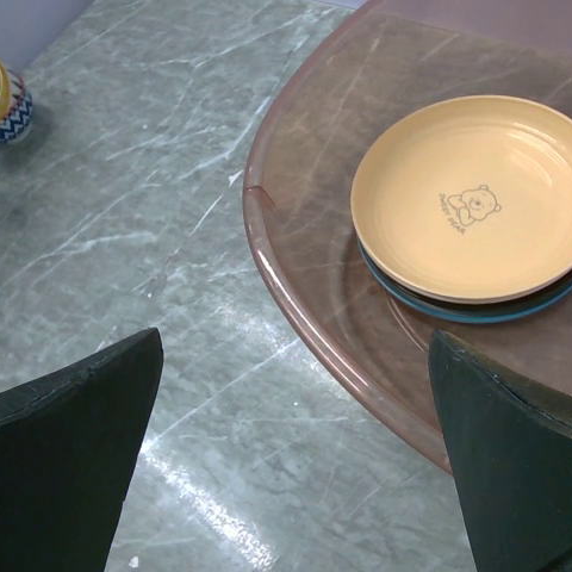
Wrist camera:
fingertip distance (the yellow plate near (x=479, y=197)): 306 mm.
end effector lateral offset to the bin near (x=312, y=156): Right by 6 mm.
fingertip plane to the bin near (x=312, y=156): 358 mm.
